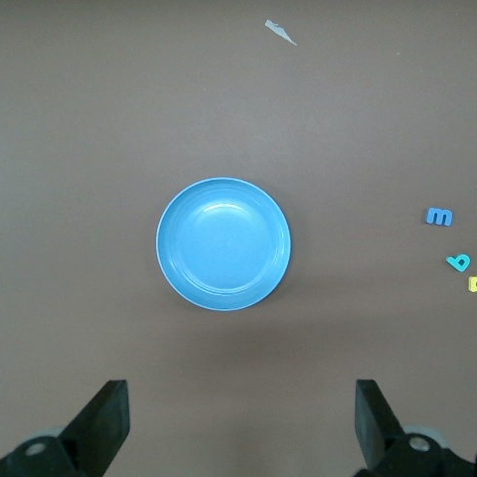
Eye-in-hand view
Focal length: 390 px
**Question:** Looking at the picture, what's the actual width of the blue plate at x=223, y=236 (mm)?
**Answer:** Around 198 mm.

**Question:** If I'm looking through this camera, how far away is the blue plate at x=223, y=236 (mm)?
**Answer:** Around 584 mm.

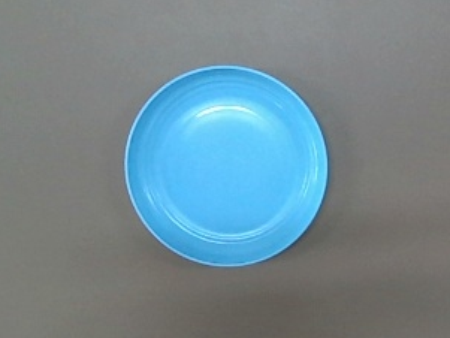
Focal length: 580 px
**Question:** If I'm looking through this camera, how far away is the blue plate at x=227, y=165 (mm)?
**Answer:** Around 585 mm.

